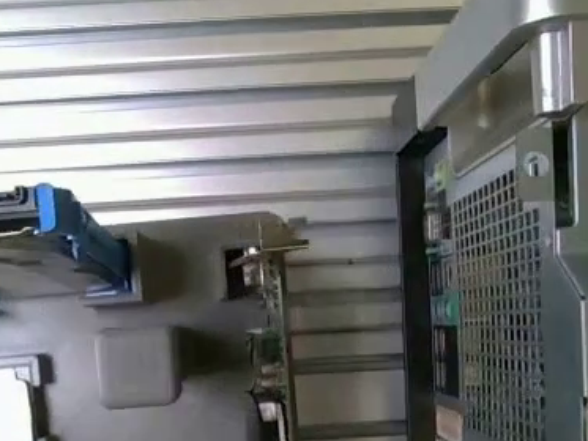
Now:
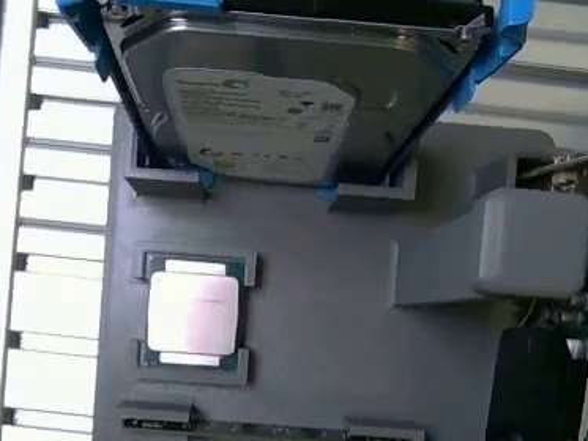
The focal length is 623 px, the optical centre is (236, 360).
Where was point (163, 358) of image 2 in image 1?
out of view
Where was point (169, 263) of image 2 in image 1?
out of view
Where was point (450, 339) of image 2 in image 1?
[218, 400]
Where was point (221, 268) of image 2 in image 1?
[10, 374]
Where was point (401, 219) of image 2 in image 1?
[159, 306]
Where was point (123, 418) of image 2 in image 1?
out of view
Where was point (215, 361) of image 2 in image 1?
out of view
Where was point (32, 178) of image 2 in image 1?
out of view
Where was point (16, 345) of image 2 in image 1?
out of view
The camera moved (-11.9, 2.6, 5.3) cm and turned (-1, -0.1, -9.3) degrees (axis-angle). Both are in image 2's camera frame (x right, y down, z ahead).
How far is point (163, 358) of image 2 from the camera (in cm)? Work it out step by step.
Match in image 1: out of view, so can't triangulate
Depth by eye ≈ 29.9 cm
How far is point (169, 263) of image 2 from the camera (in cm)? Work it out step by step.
Match in image 1: out of view, so can't triangulate
Depth by eye ≈ 29.6 cm
